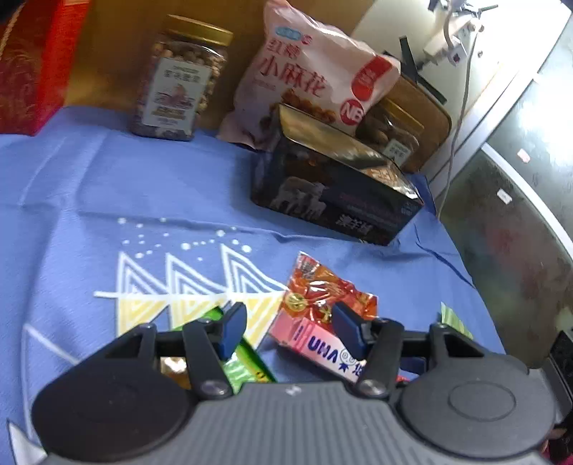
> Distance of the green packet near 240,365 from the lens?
141 mm
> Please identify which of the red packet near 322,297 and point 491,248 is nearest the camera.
The red packet near 322,297
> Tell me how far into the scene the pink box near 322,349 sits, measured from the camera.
155 mm
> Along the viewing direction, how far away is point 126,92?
286 mm
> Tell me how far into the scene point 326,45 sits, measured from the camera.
291 mm
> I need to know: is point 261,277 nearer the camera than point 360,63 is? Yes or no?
Yes
